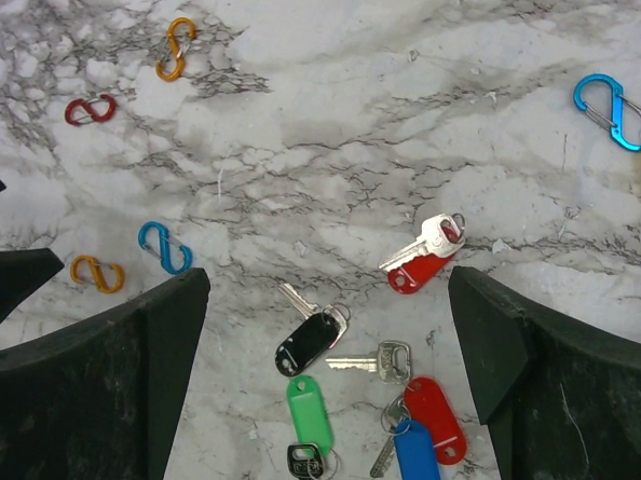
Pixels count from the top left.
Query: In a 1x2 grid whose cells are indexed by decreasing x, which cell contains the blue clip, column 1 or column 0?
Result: Column 0
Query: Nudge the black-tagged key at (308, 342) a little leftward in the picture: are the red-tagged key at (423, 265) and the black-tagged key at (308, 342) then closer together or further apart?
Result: Further apart
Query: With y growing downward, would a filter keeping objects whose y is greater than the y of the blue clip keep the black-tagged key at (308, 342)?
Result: Yes
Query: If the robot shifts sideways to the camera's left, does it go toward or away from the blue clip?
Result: Away from
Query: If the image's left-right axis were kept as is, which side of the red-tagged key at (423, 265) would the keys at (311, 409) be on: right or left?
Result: Left
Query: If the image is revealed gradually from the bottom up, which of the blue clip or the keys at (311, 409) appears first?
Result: The keys
